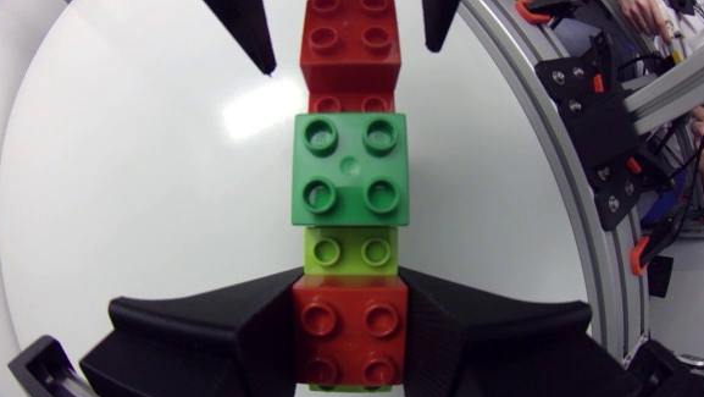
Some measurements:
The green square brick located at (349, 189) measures 32 mm across.
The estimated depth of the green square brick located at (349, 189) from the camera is 77 mm.
